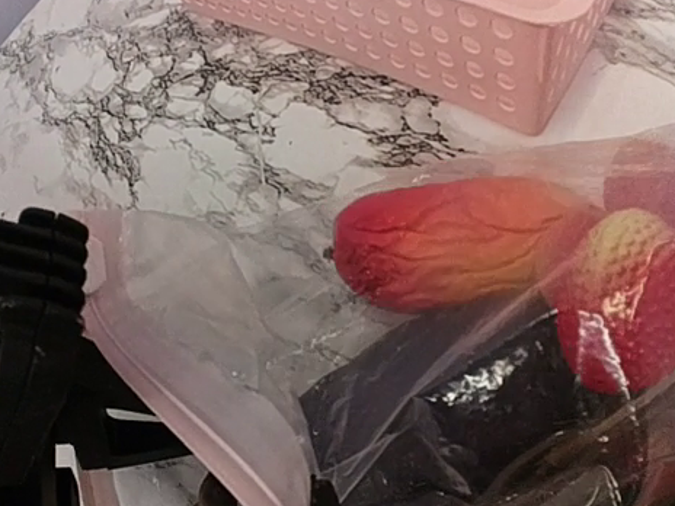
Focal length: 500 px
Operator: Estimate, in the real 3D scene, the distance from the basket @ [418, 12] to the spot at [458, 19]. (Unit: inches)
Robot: 0.8 in
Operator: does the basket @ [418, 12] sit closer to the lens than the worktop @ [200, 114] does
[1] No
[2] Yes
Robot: [2] Yes
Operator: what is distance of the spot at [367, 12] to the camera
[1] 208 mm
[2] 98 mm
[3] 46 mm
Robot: [1] 208 mm
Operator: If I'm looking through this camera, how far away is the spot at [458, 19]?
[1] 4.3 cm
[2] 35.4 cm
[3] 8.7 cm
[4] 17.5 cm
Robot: [4] 17.5 cm
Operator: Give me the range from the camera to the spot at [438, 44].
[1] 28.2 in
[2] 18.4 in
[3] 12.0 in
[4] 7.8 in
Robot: [4] 7.8 in
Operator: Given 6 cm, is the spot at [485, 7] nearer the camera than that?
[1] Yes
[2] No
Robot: [2] No
